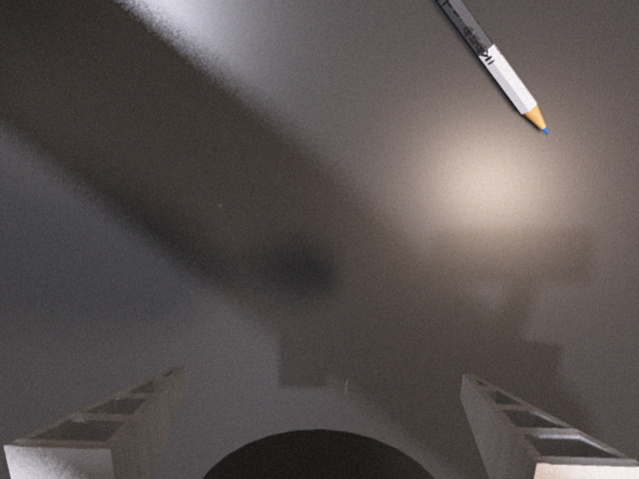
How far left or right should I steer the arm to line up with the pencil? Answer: right 0.08 m
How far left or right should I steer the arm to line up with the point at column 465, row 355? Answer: right 0.08 m
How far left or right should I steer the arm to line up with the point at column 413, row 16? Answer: right 0.04 m
